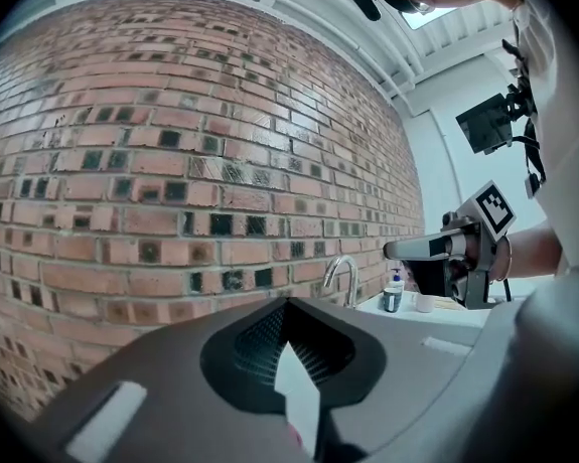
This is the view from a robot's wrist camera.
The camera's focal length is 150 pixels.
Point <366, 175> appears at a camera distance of 61 centimetres.
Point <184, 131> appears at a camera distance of 25 centimetres.
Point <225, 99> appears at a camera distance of 30 centimetres.
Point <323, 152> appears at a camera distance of 48 centimetres.
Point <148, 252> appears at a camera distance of 22 centimetres.
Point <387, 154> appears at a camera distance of 79 centimetres.
